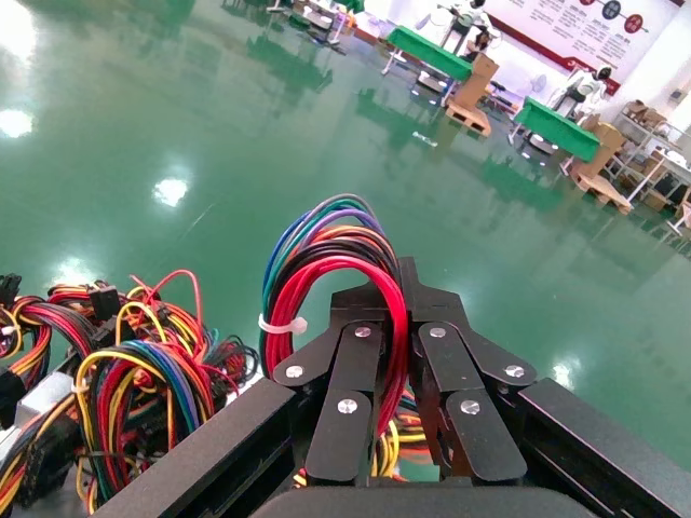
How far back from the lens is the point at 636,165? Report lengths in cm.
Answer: 663 centimetres
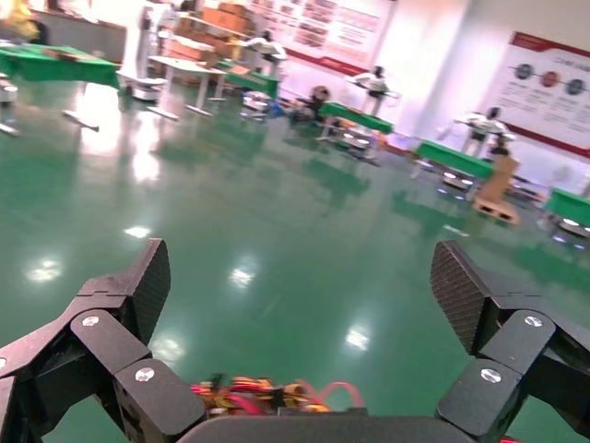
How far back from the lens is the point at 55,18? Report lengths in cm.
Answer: 620 centimetres
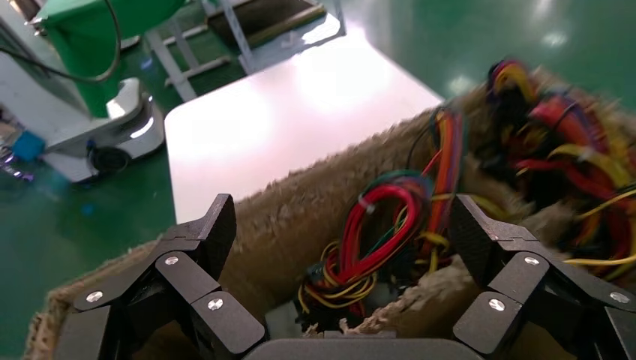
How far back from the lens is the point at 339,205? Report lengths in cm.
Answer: 25 centimetres
